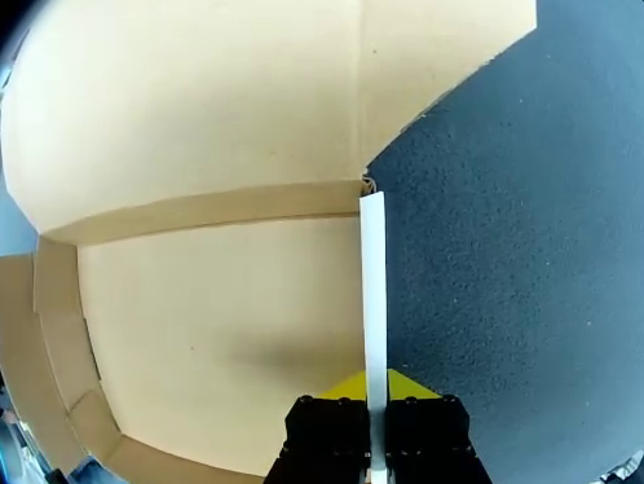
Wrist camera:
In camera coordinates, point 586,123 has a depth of 3.1 in.
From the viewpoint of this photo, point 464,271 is 3.7 in away.
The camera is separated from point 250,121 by 4.1 in.
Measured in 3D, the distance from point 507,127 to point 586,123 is 2.3 in.
